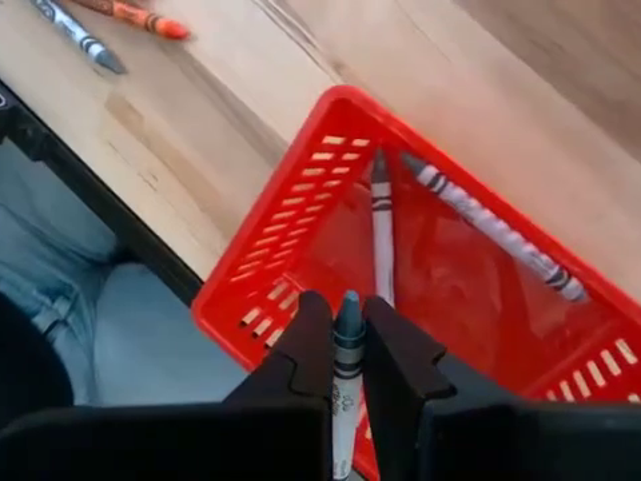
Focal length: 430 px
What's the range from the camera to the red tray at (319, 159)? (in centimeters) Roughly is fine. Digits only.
16
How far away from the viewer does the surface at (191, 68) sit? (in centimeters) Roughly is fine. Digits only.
21
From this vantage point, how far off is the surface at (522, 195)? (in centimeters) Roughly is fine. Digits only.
17
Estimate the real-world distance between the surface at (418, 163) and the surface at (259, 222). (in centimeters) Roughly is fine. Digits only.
7
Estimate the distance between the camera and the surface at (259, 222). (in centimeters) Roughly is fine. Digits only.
16
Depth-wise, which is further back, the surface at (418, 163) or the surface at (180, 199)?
surface at (180, 199)
